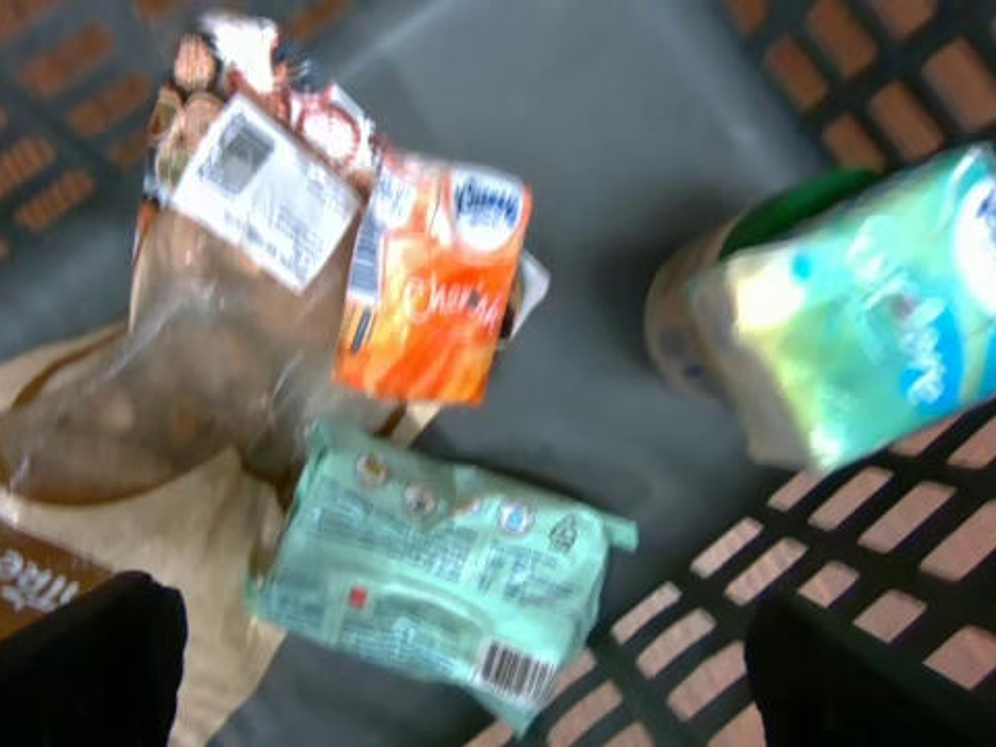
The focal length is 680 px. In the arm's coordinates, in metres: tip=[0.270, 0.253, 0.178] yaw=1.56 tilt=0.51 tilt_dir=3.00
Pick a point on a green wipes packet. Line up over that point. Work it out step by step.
Green wipes packet: pixel (436, 577)
Where the gripper would land: (427, 496)
Offset right in the picture ≈ 0.003 m
Offset up in the picture ≈ -0.027 m
Picture right, in the arm's axes = (cos(yaw), sin(yaw)) = (cos(1.56), sin(1.56)) = (0.011, 1.000)
Picture up, in the arm's axes = (-sin(yaw), cos(yaw)) = (-1.000, 0.011)
Move = offset right × picture right + offset up × picture up = 0.003 × (0.011, 1.000) + (-0.027) × (-1.000, 0.011) = (0.027, 0.003) m
Goal = tip + move = (0.270, 0.253) + (0.027, 0.003) = (0.297, 0.256) m
Length of the move = √(0.027² + 0.003²) = 0.027 m
Lined up to begin with (within 0.02 m)? 0.027 ≥ 0.02, so no
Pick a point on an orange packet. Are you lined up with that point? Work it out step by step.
Orange packet: pixel (440, 237)
Where the gripper would land: (427, 496)
Offset right in the picture ≈ 0.002 m
Offset up in the picture ≈ 0.079 m
Picture right, in the arm's axes = (cos(yaw), sin(yaw)) = (cos(1.56), sin(1.56)) = (0.011, 1.000)
Picture up, in the arm's axes = (-sin(yaw), cos(yaw)) = (-1.000, 0.011)
Move = offset right × picture right + offset up × picture up = 0.002 × (0.011, 1.000) + 0.079 × (-1.000, 0.011) = (-0.079, 0.003) m
Goal = tip + move = (0.270, 0.253) + (-0.079, 0.003) = (0.191, 0.256) m
Length of the move = √((-0.079)² + 0.003²) = 0.079 m
Lined up (within 0.02 m)? 0.079 ≥ 0.02, so no
